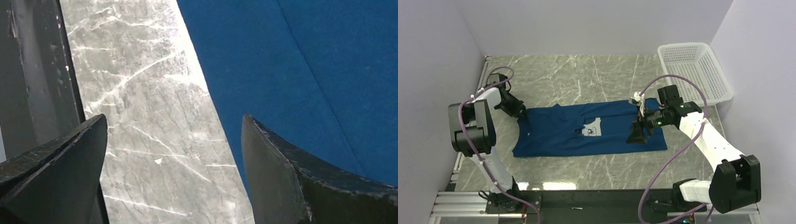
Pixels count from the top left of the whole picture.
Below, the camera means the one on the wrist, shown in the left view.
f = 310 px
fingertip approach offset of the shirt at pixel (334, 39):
4.2 in
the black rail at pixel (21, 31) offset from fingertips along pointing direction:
8.2 in
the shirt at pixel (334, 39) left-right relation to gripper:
right
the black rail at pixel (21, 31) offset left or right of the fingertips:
left: 7.7 in
